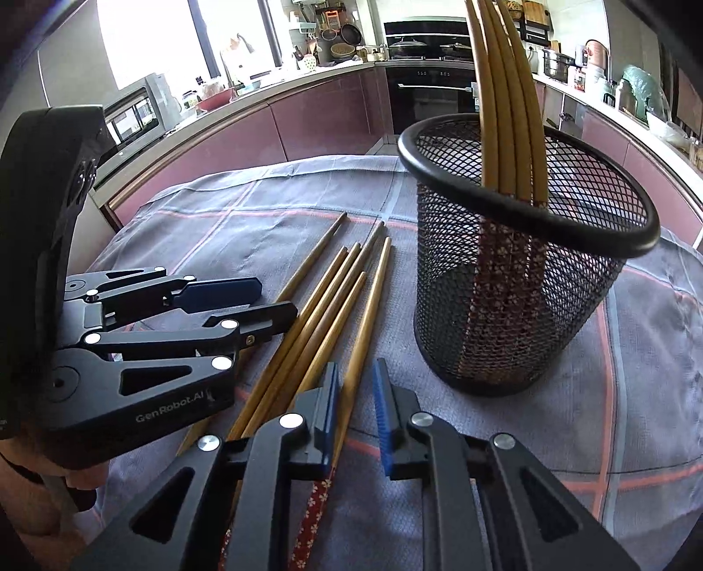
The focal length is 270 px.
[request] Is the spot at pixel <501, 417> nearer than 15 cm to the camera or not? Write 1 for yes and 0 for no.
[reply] 1
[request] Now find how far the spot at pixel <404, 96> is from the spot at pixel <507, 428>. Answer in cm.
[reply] ~236.9 cm
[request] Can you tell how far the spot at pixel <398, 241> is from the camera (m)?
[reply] Roughly 0.183 m.
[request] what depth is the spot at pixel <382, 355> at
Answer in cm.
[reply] It's 13.5 cm away.
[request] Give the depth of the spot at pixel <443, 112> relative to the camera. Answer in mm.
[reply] 1677 mm from the camera.
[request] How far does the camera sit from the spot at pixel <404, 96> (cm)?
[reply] That's 167.7 cm.
